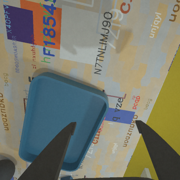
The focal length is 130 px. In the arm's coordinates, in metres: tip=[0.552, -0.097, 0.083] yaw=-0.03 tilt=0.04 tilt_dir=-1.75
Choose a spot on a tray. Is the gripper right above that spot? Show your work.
Tray: pixel (57, 113)
Spot straight below the gripper: (105, 79)
Error right in the image ≈ -0.128 m
Error up in the image ≈ -0.090 m
Image right, in the arm's axes = (cos(yaw), sin(yaw)) = (cos(-0.03), sin(-0.03)) = (1.000, -0.030)
Image up, in the arm's axes = (-sin(yaw), cos(yaw)) = (0.030, 1.000)
Move = error right × image right + error up × image up = -0.128 × (1.000, -0.030) + (-0.090) × (0.030, 1.000) = (-0.131, -0.086) m
Target = tip + move = (0.552, -0.097) + (-0.131, -0.086) = (0.421, -0.183) m
Distance to move = √((-0.131)² + (-0.086)²) = 0.157 m
Lined up (within 0.02 m)? 0.157 ≥ 0.02, so no
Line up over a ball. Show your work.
Ball: pixel (1, 170)
Spot straight below the gripper: (105, 79)
Error right in the image ≈ -0.311 m
Error up in the image ≈ -0.255 m
Image right, in the arm's axes = (cos(yaw), sin(yaw)) = (cos(-0.03), sin(-0.03)) = (1.000, -0.030)
Image up, in the arm's axes = (-sin(yaw), cos(yaw)) = (0.030, 1.000)
Move = error right × image right + error up × image up = -0.311 × (1.000, -0.030) + (-0.255) × (0.030, 1.000) = (-0.319, -0.246) m
Target = tip + move = (0.552, -0.097) + (-0.319, -0.246) = (0.233, -0.343) m
Distance to move = √((-0.319)² + (-0.246)²) = 0.403 m
Lined up before moving (within 0.02 m)? 0.403 ≥ 0.02, so no
